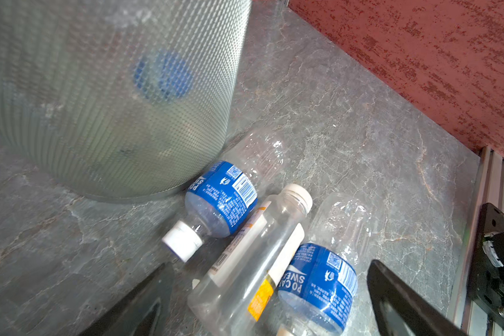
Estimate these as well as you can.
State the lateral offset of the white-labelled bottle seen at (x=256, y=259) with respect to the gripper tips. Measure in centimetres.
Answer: Just about 1 centimetre left.
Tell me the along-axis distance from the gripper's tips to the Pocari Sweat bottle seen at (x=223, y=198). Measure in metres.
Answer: 0.09 metres from the fingertips.
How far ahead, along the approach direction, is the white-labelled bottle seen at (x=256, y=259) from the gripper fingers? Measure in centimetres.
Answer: Roughly 6 centimetres.
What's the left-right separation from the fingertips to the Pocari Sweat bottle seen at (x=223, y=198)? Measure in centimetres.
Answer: 4 centimetres left, roughly.
